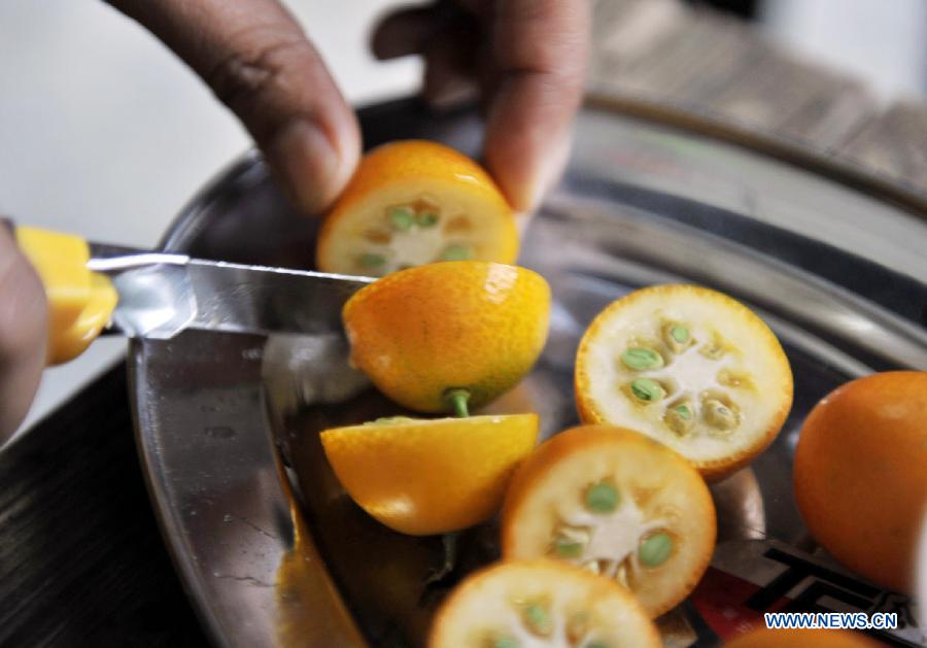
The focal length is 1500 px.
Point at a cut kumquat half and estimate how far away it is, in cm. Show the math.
Position in the image: (540, 611)
Endpoints: (439, 609), (651, 621)
Size in pixels = sqrt((651 - 439)^2 + (621 - 609)^2) = 212 px
Real size: about 3.3 cm
Depth = focal length * real size / size in pixels = 1500 * 3.3 / 212 = 23.3 cm
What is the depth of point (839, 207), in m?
0.328
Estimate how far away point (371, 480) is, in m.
0.257
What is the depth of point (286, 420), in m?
0.292
